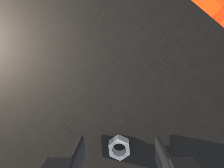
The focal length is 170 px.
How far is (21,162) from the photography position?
0.493ft

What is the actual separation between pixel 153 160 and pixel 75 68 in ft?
0.323

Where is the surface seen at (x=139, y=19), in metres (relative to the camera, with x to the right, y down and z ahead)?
(0.020, -0.046, 0.124)

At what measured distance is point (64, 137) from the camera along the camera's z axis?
0.143 metres

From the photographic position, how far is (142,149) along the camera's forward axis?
0.140 meters

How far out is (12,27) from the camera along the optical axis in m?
0.132

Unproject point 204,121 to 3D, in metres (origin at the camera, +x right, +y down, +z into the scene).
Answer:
(0.073, 0.029, 0.133)

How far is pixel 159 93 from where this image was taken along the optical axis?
0.132 m

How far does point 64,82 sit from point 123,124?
0.058 metres

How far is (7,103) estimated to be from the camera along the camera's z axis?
0.466 ft

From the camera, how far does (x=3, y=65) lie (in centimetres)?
13.7

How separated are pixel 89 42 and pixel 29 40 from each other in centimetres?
4.7

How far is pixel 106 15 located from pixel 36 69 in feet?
0.223

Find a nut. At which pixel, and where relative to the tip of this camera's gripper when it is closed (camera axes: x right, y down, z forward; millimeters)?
[117, 153], offset (-2, 6, 5)

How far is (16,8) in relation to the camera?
0.129 meters
